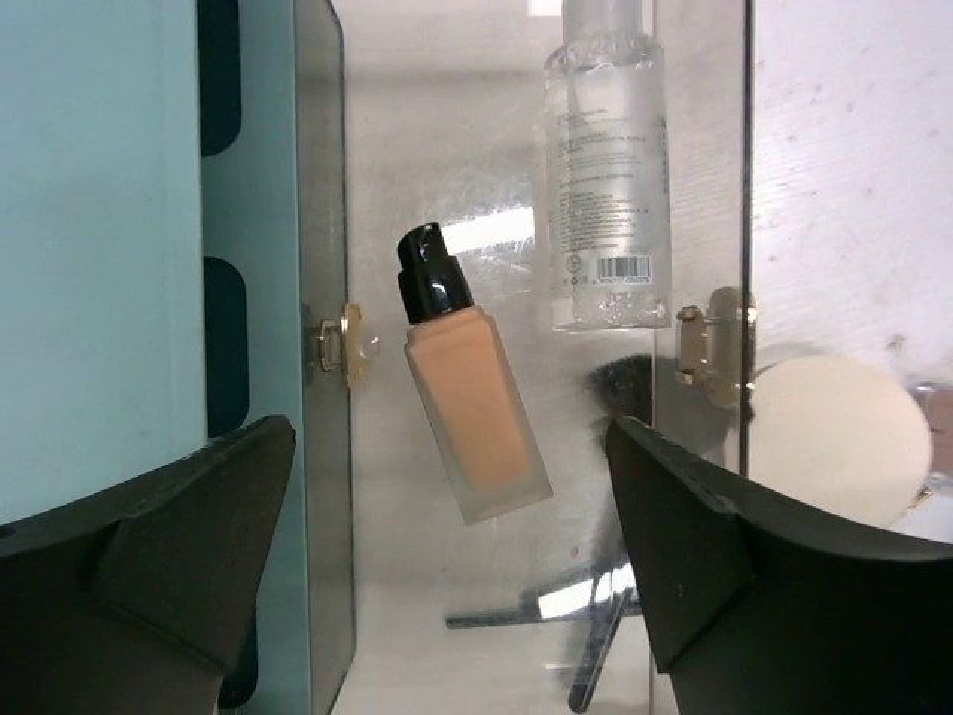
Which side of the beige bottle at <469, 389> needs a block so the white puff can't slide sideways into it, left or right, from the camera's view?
Right
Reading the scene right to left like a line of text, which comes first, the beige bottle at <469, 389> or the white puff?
The white puff
